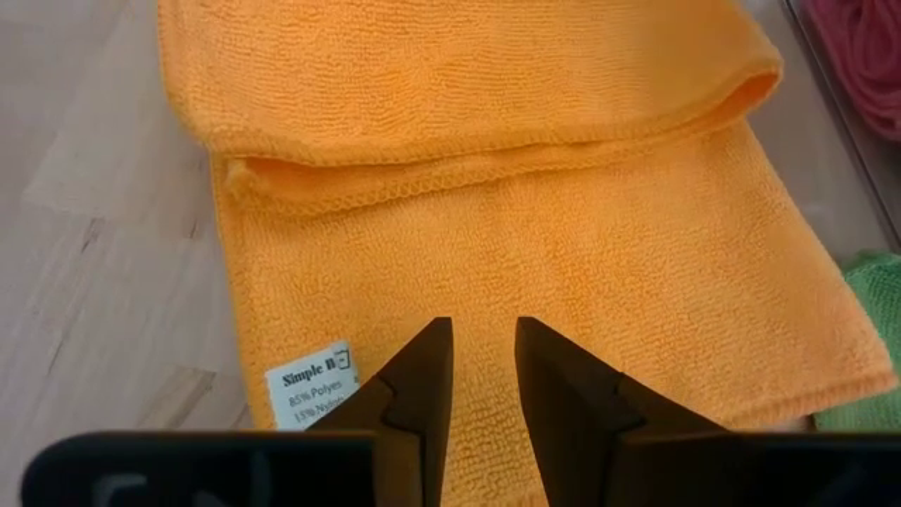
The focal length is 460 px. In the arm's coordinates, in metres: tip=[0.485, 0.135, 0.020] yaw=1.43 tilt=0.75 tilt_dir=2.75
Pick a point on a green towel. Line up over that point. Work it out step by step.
Green towel: at (870, 414)
Where the gripper would land: (468, 347)
Offset right in the image ≈ 0.135 m
Offset up in the image ≈ -0.017 m
Image right, in the arm's axes = (cos(yaw), sin(yaw)) = (cos(1.43), sin(1.43)) = (0.140, 0.990)
Image up, in the arm's axes = (-sin(yaw), cos(yaw)) = (-0.990, 0.140)
Move = offset right × image right + offset up × image up = 0.135 × (0.140, 0.990) + (-0.017) × (-0.990, 0.140) = (0.036, 0.131) m
New position = tip + move = (0.485, 0.135) + (0.036, 0.131) = (0.521, 0.266) m
Distance to move = √(0.036² + 0.131²) = 0.136 m
Lined up before moving (within 0.02 m)? 0.136 ≥ 0.02, so no
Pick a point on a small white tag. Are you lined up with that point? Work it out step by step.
Small white tag: at (311, 382)
Where the gripper would land: (468, 347)
Offset right in the image ≈ -0.041 m
Offset up in the image ≈ -0.010 m
Image right, in the arm's axes = (cos(yaw), sin(yaw)) = (cos(1.43), sin(1.43)) = (0.140, 0.990)
Image up, in the arm's axes = (-sin(yaw), cos(yaw)) = (-0.990, 0.140)
Move = offset right × image right + offset up × image up = -0.041 × (0.140, 0.990) + (-0.010) × (-0.990, 0.140) = (0.004, -0.042) m
New position = tip + move = (0.485, 0.135) + (0.004, -0.042) = (0.489, 0.093) m
Distance to move = √(0.004² + (-0.042)²) = 0.042 m
Lined up (within 0.02 m)? 0.042 ≥ 0.02, so no
